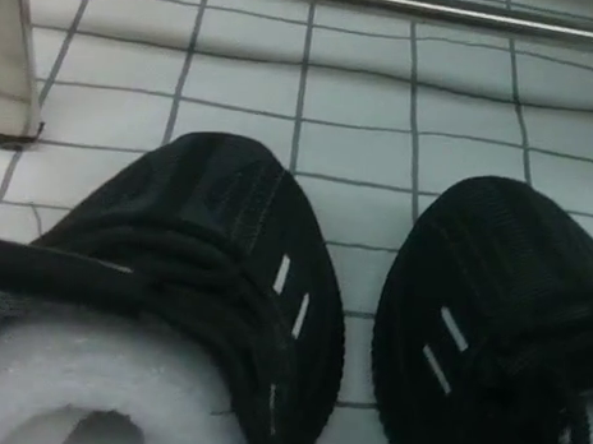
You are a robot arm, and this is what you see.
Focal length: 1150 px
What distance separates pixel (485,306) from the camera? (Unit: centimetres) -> Approximately 32.0 centimetres.
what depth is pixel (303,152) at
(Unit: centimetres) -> Approximately 48.3 centimetres.
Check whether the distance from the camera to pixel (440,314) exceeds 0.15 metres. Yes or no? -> Yes.
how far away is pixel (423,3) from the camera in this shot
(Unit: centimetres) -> Approximately 57.5 centimetres.
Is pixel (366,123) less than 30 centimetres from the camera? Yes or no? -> No.
